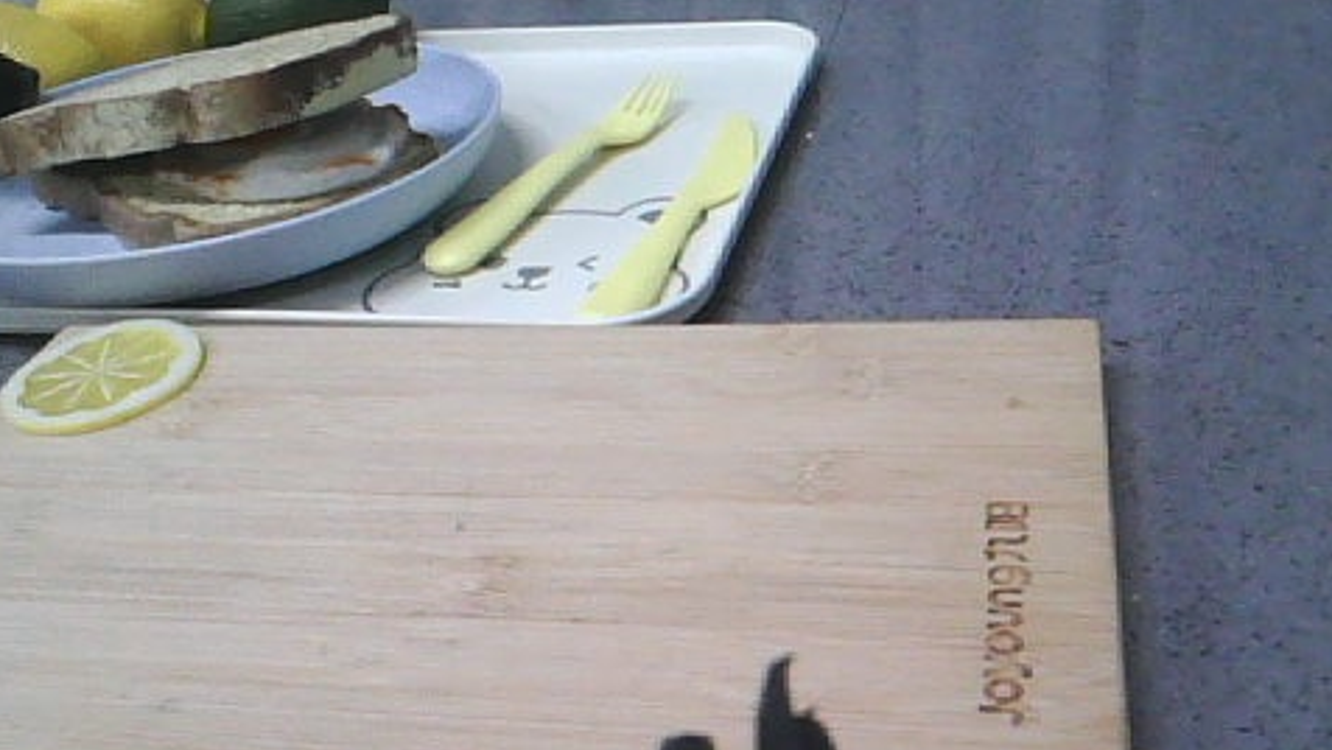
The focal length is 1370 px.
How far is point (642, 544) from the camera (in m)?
0.331
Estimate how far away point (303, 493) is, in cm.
36.4
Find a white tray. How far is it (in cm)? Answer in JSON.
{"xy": [566, 76], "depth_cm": 63.2}
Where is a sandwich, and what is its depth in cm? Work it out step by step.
Position in the image: (216, 141)
Edges: (28, 181), (389, 104)
Size in pixels = √((389 - 28)² + (181 - 104)²) = 369 px
Actual size ≈ 13.4 cm
Depth = focal length × actual size / size in pixels = 1370 × 13.4 / 369 = 49.8 cm
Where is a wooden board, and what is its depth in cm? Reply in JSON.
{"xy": [256, 701], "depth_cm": 30.3}
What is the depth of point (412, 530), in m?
0.346
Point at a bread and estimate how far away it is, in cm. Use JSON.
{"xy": [272, 82], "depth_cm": 45.3}
